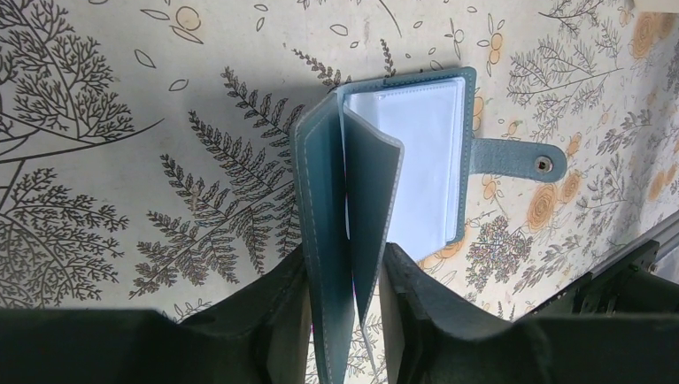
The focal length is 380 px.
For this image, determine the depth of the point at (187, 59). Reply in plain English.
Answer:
It's roughly 130 mm from the lens.
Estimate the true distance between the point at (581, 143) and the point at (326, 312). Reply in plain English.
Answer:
Roughly 284 mm.
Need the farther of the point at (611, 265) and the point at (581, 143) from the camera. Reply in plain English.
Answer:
It's the point at (611, 265).
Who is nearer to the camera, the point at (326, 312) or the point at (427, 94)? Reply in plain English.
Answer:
That would be the point at (326, 312).
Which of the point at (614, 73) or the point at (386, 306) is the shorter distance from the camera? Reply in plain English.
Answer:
I'd say the point at (386, 306).
